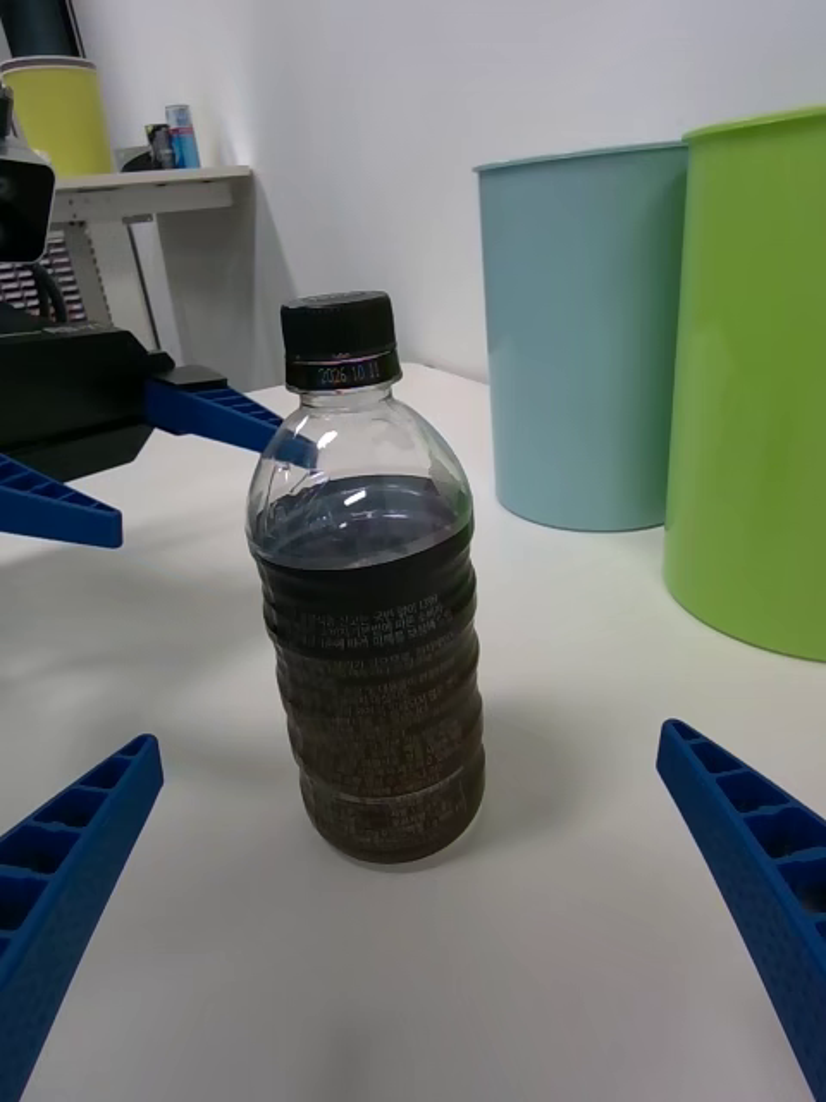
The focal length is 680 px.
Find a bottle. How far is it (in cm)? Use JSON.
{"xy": [369, 594], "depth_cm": 18.2}
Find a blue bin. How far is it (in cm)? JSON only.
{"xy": [575, 338], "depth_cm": 38.9}
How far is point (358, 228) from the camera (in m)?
1.022
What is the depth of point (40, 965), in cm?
8.5
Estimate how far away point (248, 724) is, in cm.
30.7
